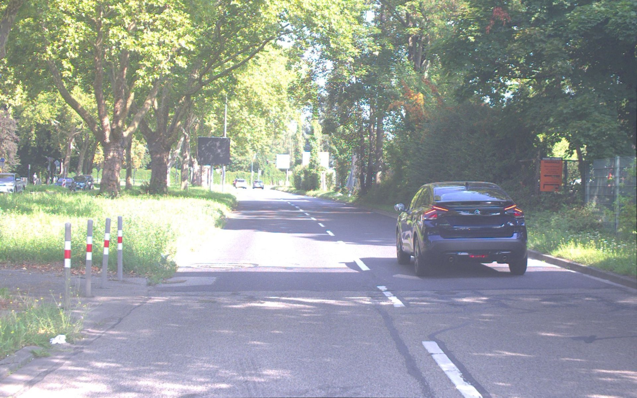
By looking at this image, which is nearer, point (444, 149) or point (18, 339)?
point (18, 339)

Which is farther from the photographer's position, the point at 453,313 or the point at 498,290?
the point at 498,290

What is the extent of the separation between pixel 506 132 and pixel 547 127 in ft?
16.3

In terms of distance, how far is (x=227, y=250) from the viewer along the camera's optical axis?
24.7 m

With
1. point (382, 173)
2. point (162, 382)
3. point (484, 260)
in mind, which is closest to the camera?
point (162, 382)

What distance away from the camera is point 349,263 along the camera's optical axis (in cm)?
2103

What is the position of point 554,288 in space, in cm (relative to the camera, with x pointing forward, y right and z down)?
(1634, 342, 133)

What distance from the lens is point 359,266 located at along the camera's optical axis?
806 inches

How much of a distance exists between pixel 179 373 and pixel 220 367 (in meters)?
0.45

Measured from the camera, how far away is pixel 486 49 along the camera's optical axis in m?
29.3

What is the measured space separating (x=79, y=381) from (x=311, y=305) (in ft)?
18.1

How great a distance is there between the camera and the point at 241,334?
11.3 meters

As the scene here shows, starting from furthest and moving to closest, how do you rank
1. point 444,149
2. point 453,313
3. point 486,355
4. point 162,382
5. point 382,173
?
1. point 382,173
2. point 444,149
3. point 453,313
4. point 486,355
5. point 162,382

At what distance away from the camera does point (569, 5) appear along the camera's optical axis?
1084 inches

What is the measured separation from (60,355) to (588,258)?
12003 mm

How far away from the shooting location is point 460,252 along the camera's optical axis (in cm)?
1709

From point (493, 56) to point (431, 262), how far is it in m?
12.4

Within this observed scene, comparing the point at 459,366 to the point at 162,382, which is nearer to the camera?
the point at 162,382

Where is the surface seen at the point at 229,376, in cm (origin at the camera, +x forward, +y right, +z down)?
(885, -68, 140)

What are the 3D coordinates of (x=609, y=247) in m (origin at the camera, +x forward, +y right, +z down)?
(21.47, 5.53, 0.98)

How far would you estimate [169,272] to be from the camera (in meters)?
18.5

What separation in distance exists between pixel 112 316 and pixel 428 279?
6.52 m

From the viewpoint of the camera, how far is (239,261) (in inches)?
846
